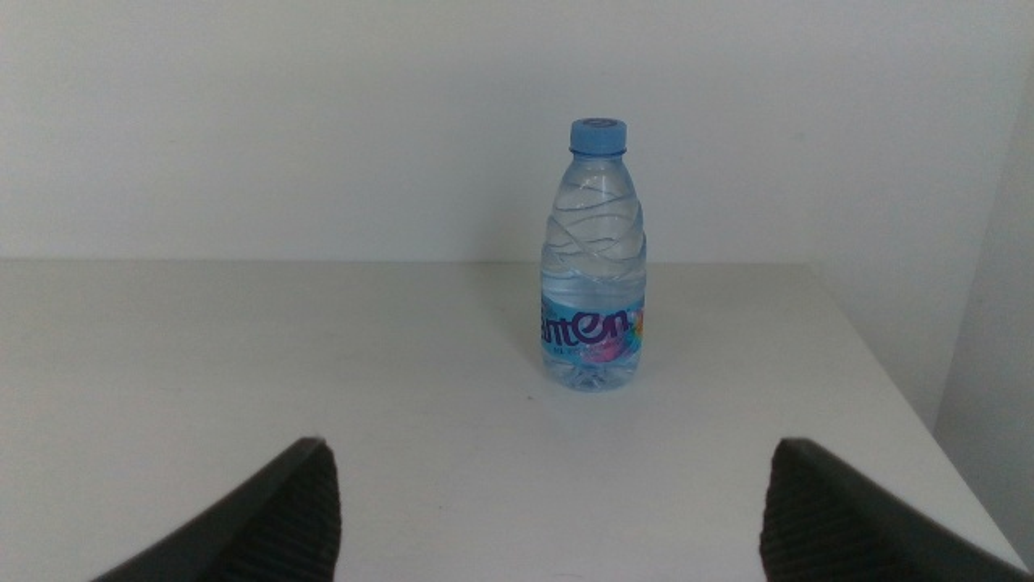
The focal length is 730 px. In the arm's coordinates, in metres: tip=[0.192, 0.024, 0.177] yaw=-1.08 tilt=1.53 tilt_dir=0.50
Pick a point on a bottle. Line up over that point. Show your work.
Bottle: at (593, 249)
Going straight down, the gripper lands: below the picture
Gap right in the picture ≈ 0.035 m
Gap up in the picture ≈ 0.305 m
Picture right, in the arm's axes = (cos(yaw), sin(yaw)) = (cos(-1.08), sin(-1.08)) = (0.471, -0.882)
Picture up, in the arm's axes = (-sin(yaw), cos(yaw)) = (0.882, 0.471)
Move = gap right × picture right + gap up × picture up = 0.035 × (0.471, -0.882) + 0.305 × (0.882, 0.471) = (0.285, 0.113) m
Goal = tip + move = (0.192, 0.024) + (0.285, 0.113) = (0.477, 0.137) m
Distance to move = √(0.285² + 0.113²) = 0.307 m
Lined up before the move (within 0.02 m)? 0.307 ≥ 0.02, so no
